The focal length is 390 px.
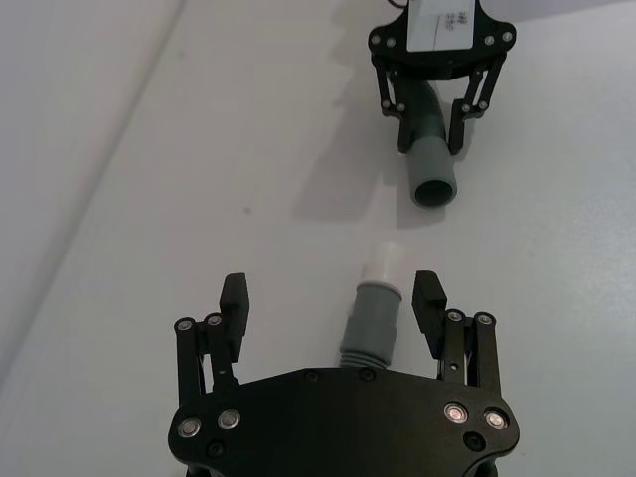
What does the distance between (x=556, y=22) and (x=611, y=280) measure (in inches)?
10.64

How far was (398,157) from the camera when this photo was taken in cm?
28.1

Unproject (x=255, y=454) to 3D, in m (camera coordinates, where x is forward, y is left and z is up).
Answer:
(0.092, 0.015, -0.051)

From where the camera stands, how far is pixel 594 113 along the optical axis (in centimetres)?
27.5

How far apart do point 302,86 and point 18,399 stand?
1.025 ft

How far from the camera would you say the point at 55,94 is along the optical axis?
314 mm

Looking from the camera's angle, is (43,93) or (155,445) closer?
(155,445)

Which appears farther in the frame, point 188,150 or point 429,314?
point 188,150

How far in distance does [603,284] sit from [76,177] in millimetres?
378

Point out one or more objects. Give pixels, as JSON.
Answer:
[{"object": "smooth cuff", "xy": [376, 318]}]

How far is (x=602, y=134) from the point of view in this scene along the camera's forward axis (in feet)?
0.856

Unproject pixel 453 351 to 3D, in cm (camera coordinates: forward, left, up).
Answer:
(13.2, -4.6, -3.8)

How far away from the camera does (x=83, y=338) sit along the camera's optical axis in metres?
0.223

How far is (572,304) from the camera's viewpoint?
0.624 feet

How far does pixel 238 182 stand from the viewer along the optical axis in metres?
0.291

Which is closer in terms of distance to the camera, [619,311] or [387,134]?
[619,311]

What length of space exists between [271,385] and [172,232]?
0.611 ft

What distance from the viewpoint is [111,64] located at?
38.3 centimetres
